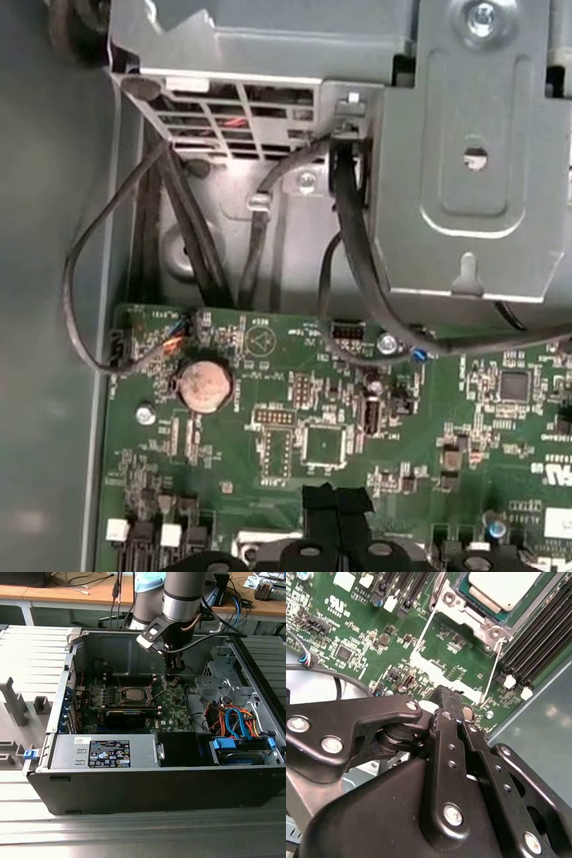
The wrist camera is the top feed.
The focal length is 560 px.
Determine the distance from point column 87, row 33 to the coin battery at pixel column 204, row 384. Answer in inches. Write numbers in words.
Five inches
am i right that point column 82, row 249 is further from camera than the grey drive cage at pixel column 469, row 161
(yes/no)
Yes
Is the coin battery at pixel column 204, row 384 at less than 4.8 inches from the camera? (yes/no)
No
Which one is closer to the lens, point column 243, row 87 or point column 87, row 86, in this image?
Point column 243, row 87
Please tell me the depth of point column 567, row 105 as seen from the camera. Answer in inches. Write numbers in words.
Six inches
How far is it from point column 149, row 343 over to point column 290, row 2, in inches? Write numbers in words.
Five inches
